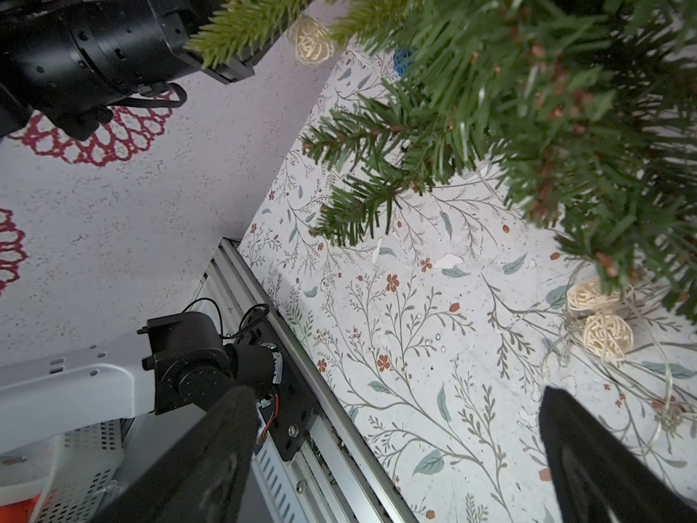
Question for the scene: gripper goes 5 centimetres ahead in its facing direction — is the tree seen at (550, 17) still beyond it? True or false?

False.

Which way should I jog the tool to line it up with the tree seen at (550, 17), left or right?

I'd say right.

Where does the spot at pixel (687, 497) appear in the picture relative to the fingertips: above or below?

In the picture, the spot at pixel (687, 497) is below the fingertips.

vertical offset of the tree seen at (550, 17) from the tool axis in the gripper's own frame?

Go 9.1 centimetres up.

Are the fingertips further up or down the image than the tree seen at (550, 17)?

In the image, the fingertips appear further down.

